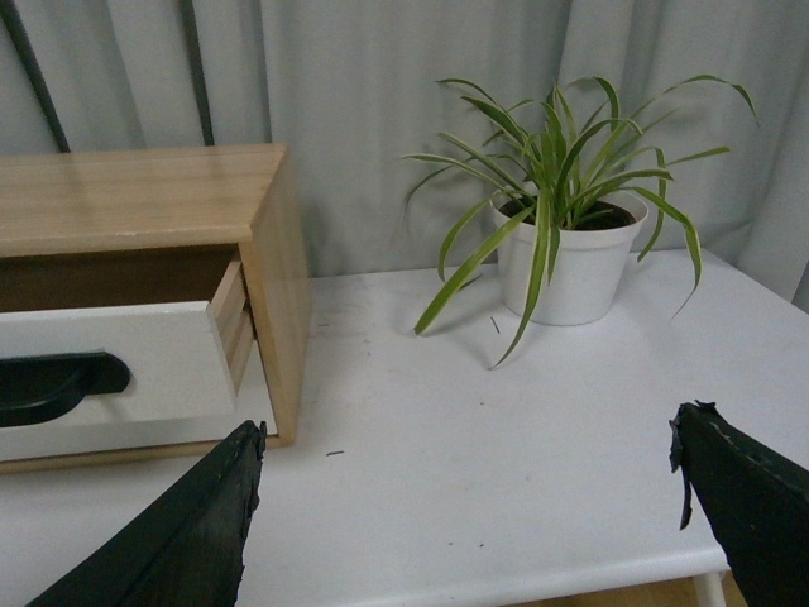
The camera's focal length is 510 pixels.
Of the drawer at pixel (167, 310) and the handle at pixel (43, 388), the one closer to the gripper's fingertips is the drawer.
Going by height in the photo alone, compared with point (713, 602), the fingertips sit higher.
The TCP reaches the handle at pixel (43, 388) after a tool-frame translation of 20.0 cm to the left, 9.9 cm down and 13.1 cm forward.
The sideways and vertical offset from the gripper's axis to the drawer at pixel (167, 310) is 13.7 cm to the left and 6.7 cm down.
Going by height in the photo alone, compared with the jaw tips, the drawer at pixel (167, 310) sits higher.
